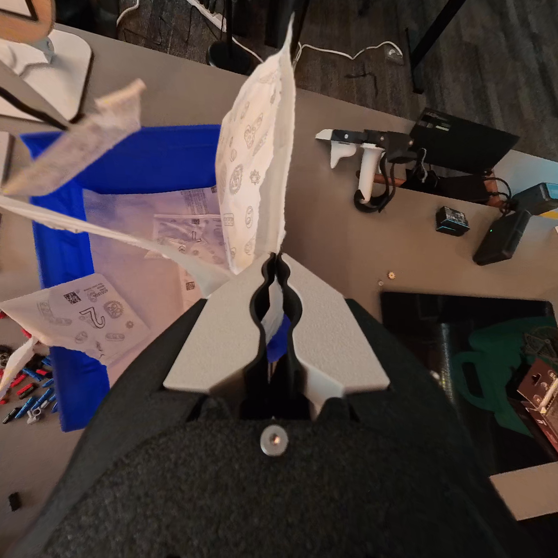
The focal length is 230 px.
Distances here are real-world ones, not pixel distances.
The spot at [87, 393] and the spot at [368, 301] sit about 38.2 cm from each other.
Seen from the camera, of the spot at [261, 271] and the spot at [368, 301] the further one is the spot at [368, 301].
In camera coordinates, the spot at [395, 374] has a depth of 6.7 cm.
